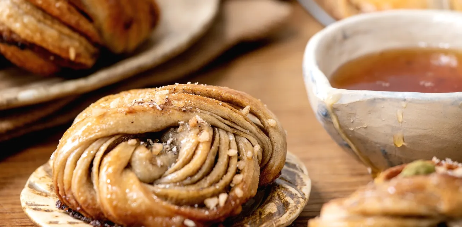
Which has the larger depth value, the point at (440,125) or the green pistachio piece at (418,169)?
The point at (440,125).

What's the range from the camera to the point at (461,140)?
348 mm.

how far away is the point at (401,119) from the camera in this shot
344 mm.

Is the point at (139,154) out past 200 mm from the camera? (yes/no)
Yes.

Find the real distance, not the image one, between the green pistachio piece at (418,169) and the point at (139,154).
117 mm.

